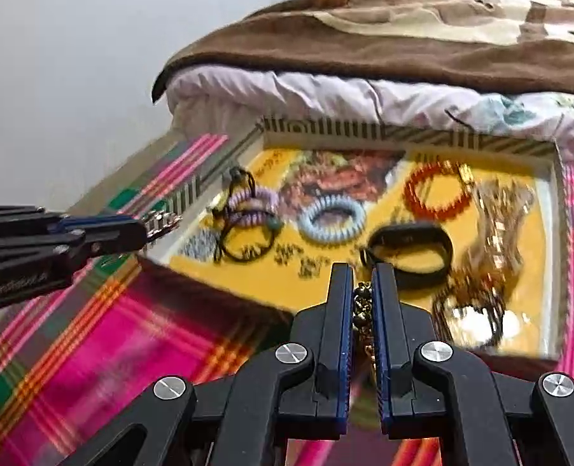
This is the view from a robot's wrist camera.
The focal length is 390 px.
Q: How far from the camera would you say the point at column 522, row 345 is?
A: 8.1 in or so.
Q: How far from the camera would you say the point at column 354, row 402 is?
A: 8.5 in or so.
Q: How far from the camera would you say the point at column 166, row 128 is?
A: 64.4 in or so.
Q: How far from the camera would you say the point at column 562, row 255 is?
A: 8.6 in or so.
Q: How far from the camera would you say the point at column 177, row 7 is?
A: 57.7 in or so.
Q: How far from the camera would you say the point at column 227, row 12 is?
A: 66.4 in or so.
